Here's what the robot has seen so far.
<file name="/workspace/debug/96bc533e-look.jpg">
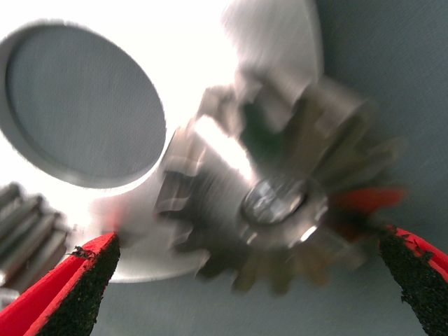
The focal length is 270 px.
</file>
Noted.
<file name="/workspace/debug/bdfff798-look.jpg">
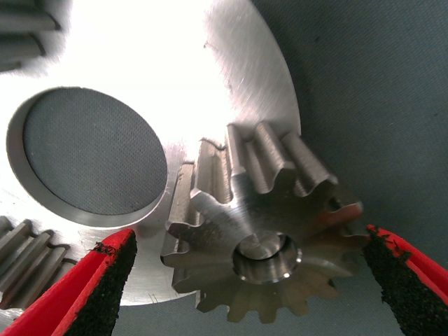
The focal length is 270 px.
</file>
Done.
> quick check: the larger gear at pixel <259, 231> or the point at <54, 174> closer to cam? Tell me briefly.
The larger gear at pixel <259, 231>, I think.
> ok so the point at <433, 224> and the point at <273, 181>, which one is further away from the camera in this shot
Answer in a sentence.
That would be the point at <433, 224>.
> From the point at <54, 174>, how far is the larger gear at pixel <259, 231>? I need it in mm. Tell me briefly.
Around 76 mm, point to point.
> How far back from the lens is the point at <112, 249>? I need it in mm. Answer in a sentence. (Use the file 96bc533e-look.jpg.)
The depth is 88 mm.
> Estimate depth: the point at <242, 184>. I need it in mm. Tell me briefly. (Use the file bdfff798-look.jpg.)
62 mm, roughly.
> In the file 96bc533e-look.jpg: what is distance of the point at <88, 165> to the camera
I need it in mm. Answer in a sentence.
I'd say 91 mm.
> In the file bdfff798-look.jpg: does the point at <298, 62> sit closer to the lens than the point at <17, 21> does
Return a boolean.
False
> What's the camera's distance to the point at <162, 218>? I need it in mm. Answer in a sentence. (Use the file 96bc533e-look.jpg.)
I'd estimate 73 mm.
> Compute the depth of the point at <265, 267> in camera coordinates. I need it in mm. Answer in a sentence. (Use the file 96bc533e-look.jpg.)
It's 76 mm away.
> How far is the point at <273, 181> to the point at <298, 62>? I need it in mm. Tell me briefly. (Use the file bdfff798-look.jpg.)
Best guess: 42 mm.
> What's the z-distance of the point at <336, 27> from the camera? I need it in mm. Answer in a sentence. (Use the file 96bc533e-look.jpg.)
It's 74 mm away.
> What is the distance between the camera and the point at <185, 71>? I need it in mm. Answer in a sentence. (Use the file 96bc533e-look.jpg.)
It's 73 mm away.
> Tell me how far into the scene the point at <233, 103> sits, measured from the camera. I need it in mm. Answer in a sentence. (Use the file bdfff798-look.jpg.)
The camera is 79 mm from the point at <233, 103>.
